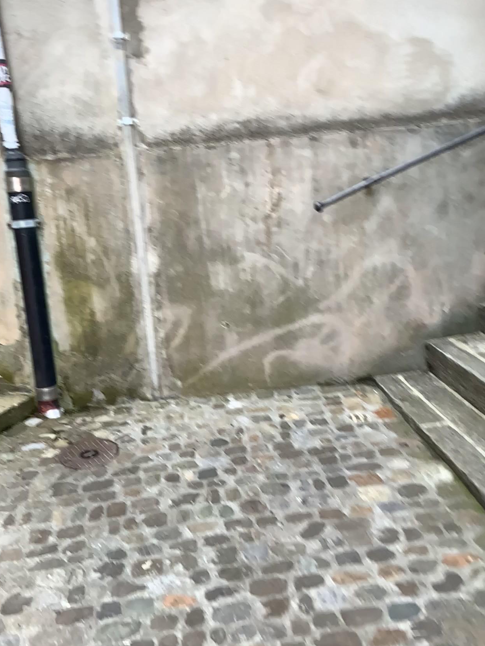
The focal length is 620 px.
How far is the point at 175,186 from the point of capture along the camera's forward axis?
308cm

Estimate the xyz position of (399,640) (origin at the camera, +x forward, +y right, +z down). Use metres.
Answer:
(1.71, 0.42, 0.86)

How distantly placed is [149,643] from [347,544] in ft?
2.33

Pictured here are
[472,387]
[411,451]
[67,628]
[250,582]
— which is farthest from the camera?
[472,387]

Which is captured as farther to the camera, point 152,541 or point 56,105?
point 56,105

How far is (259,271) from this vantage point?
3.20m

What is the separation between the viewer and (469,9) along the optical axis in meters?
3.08

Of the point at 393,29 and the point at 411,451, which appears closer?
the point at 411,451

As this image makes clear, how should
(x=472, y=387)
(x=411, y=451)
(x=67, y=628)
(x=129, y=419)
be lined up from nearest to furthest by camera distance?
(x=67, y=628) < (x=411, y=451) < (x=472, y=387) < (x=129, y=419)

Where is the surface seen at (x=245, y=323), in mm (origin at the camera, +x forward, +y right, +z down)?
(3242, 14, 2)

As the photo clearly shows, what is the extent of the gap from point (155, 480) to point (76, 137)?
66.8 inches

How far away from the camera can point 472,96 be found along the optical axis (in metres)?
3.15

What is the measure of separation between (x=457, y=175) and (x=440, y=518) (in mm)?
1803

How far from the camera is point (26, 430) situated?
9.74 feet

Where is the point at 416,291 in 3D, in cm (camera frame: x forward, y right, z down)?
(329, 92, -17)

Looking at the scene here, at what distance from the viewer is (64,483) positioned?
250cm

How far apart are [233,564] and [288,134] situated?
2045mm

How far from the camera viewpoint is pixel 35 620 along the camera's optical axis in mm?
1851

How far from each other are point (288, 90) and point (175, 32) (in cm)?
62

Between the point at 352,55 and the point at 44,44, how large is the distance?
1.51 metres

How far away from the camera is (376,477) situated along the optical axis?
2.43 meters

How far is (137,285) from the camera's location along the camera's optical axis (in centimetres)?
315

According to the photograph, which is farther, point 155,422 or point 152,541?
point 155,422
